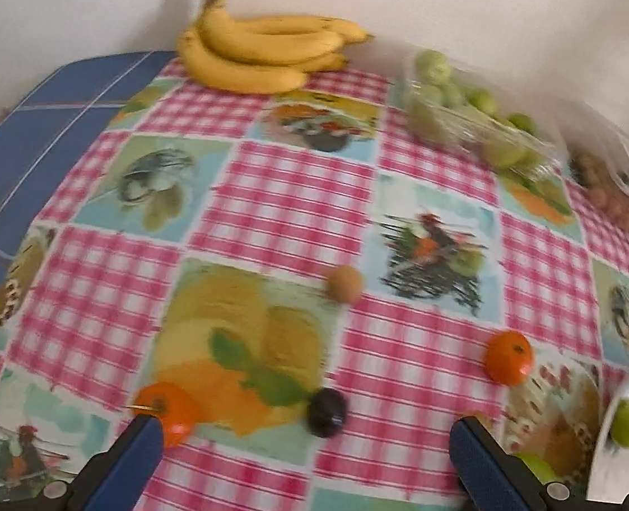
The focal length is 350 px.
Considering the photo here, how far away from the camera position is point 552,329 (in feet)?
0.788

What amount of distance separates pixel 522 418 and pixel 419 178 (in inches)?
8.75

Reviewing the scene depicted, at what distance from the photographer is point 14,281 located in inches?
8.52

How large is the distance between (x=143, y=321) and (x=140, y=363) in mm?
30

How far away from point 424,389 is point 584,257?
0.253 meters

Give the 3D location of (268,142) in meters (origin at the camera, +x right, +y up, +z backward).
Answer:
(-0.043, 0.108, -0.313)

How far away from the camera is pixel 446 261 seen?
263 millimetres

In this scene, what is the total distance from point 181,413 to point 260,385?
0.054 metres

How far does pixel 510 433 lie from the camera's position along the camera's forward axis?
0.192m

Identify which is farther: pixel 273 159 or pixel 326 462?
pixel 273 159

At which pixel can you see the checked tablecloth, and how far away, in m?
(281, 213), 0.271 m

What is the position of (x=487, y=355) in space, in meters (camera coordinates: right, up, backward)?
(0.120, -0.064, -0.208)

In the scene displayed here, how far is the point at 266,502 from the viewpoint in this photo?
159mm

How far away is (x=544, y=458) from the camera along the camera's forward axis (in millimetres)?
182

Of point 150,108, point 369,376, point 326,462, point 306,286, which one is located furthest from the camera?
point 150,108

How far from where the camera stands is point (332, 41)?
33.0cm

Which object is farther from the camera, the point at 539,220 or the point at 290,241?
the point at 539,220

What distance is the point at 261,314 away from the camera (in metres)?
0.223
